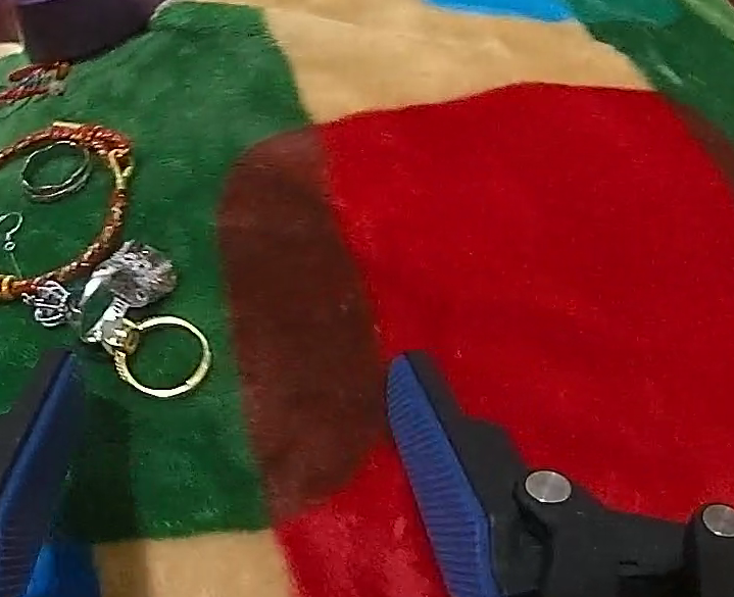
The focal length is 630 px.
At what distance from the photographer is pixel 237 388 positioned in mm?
128

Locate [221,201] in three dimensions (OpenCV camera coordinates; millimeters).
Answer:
(-36, -24, 152)

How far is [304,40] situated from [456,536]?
14.5cm

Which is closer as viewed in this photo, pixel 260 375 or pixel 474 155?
pixel 260 375

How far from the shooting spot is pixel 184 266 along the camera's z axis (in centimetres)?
14.3

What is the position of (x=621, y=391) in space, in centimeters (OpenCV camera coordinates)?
(5.4, 2.1, 12.5)

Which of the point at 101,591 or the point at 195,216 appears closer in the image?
the point at 101,591

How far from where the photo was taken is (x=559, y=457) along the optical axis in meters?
0.120

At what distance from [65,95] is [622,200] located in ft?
0.558

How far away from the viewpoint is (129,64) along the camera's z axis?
0.187 metres

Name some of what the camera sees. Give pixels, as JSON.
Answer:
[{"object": "gold ring", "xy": [170, 357]}]

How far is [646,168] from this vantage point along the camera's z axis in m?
0.150

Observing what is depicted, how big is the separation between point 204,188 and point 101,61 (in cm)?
7.8

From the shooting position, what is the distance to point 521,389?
126 millimetres

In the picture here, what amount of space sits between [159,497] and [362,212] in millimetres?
78

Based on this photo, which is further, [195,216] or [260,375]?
[195,216]

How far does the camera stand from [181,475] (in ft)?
0.386

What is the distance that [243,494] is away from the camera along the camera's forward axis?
0.117 metres
